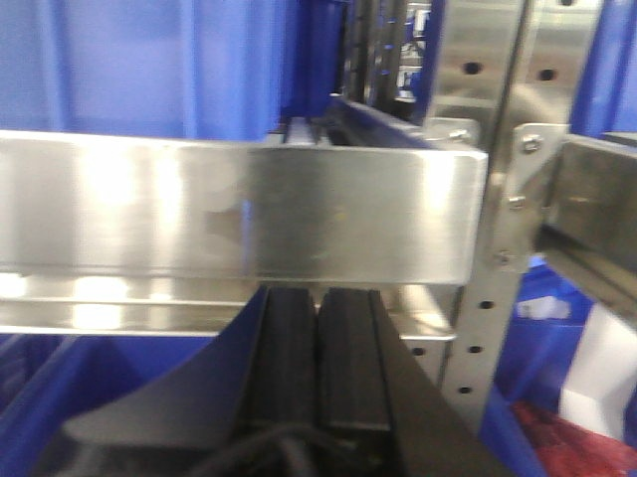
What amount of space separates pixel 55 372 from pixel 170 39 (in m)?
0.653

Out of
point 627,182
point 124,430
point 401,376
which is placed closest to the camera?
point 124,430

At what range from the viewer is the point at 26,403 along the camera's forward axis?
0.642 metres

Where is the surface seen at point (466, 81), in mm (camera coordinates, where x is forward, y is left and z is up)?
(343, -111, 94)

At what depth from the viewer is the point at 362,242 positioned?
24.1 centimetres

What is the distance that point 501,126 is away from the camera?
36.1 centimetres

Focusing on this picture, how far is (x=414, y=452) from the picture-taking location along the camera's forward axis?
0.202 ft

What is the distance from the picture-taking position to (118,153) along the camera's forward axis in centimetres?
21.8

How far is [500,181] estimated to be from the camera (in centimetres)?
36.7

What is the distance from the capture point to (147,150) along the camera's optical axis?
0.706 feet

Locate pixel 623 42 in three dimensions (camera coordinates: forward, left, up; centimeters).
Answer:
(50.4, -32.5, 18.0)

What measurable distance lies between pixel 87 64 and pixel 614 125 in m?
0.528

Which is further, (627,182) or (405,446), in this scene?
(627,182)

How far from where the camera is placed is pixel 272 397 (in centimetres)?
7.4

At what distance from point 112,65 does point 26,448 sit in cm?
53.6

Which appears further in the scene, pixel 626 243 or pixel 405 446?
pixel 626 243

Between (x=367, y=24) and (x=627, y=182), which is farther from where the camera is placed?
(x=367, y=24)

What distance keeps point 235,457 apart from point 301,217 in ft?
0.592

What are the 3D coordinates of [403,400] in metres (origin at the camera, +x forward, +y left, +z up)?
(0.074, -0.015, -0.028)

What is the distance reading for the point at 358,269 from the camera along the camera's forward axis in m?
0.240

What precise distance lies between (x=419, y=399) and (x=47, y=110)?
0.232 m

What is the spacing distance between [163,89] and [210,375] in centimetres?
19.0

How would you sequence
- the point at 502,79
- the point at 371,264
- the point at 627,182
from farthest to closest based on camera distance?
the point at 502,79
the point at 627,182
the point at 371,264
